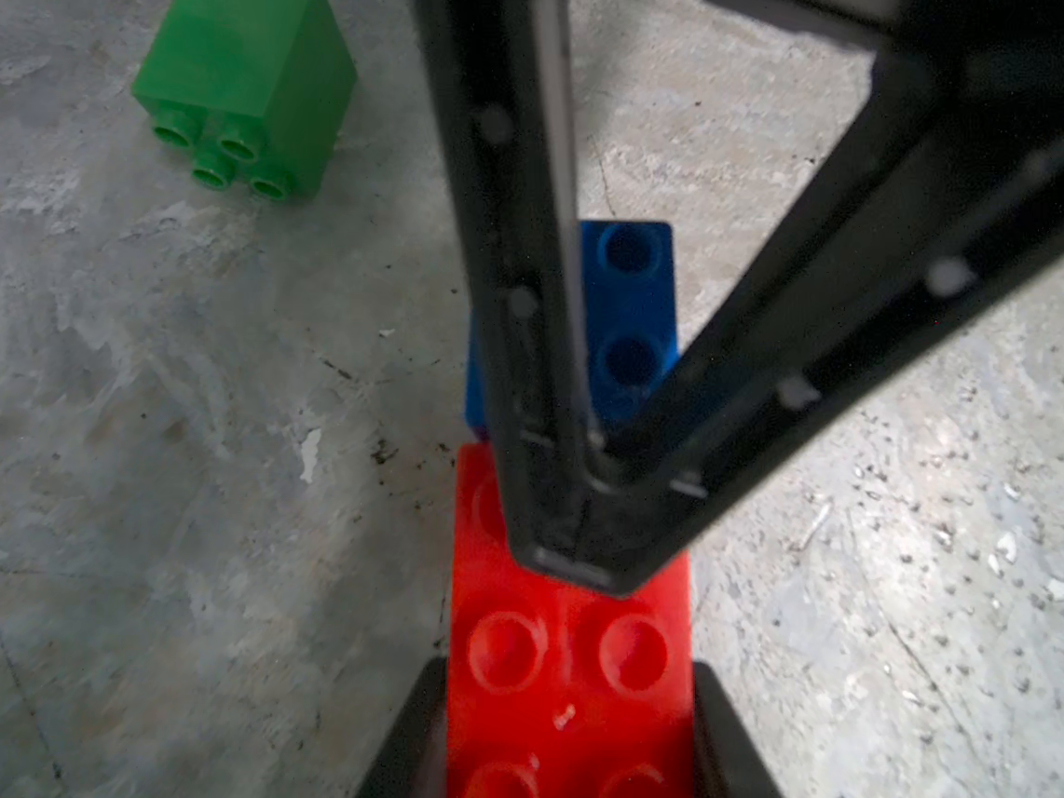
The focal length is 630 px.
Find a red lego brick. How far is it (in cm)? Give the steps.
Pixel: (568, 666)
Opposite edges: (450, 658), (689, 658)
Span in the image = 689 − 450 = 239 px
Real span ≈ 3.0 cm
Depth = focal length × real span ÷ span in the image = 630 × 3.0 ÷ 239 = 7.9 cm
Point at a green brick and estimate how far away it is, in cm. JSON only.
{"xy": [246, 79], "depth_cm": 14.2}
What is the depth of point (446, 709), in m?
0.079
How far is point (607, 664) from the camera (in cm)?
7.9
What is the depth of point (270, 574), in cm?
14.0
